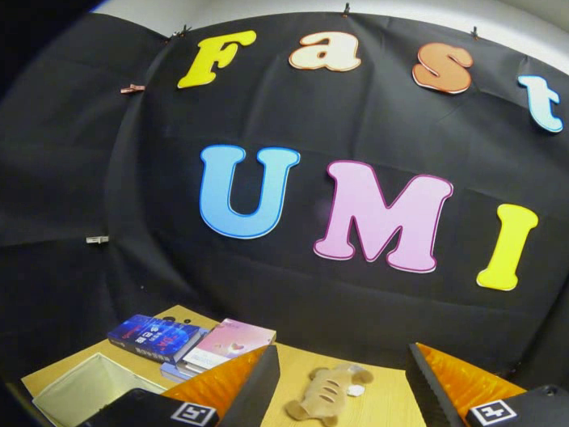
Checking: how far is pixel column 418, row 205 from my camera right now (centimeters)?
The depth is 67.0 centimeters.
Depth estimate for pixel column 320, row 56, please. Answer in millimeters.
That's 737 millimeters.
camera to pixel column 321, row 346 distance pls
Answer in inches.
Approximately 30.9 inches.
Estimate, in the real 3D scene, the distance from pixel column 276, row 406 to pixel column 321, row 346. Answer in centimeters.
~36.3 centimeters
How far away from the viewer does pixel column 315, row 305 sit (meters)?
0.785 meters or so.
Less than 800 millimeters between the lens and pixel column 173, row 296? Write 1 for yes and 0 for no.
0
